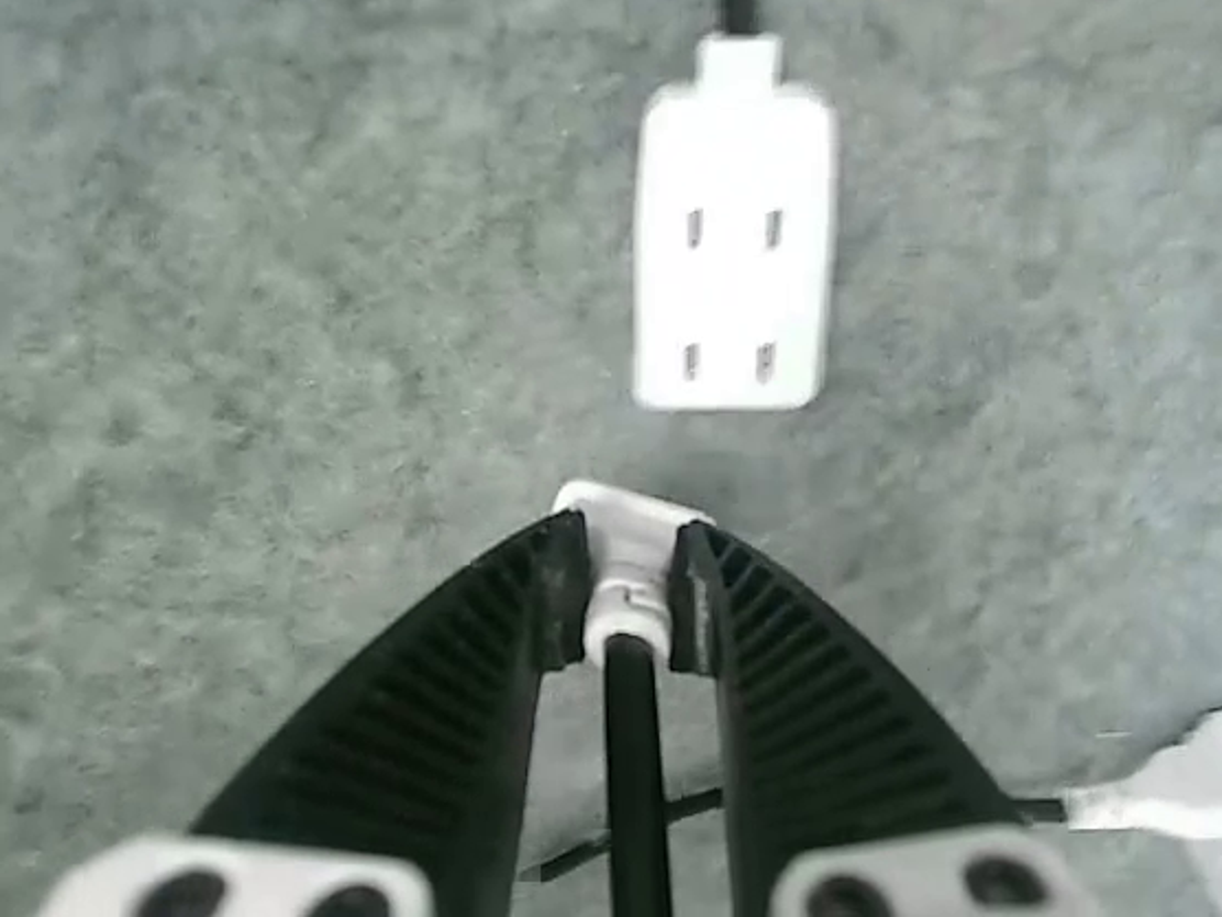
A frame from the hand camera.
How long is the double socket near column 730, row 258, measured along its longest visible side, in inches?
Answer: 2.3 inches
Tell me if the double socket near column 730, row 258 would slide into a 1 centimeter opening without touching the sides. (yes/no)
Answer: No
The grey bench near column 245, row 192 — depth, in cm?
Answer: 15.8 centimeters
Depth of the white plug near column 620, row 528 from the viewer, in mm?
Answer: 141 millimeters
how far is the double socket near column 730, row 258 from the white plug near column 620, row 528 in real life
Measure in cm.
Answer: 4.4 centimeters
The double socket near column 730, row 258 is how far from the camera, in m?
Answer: 0.151 meters
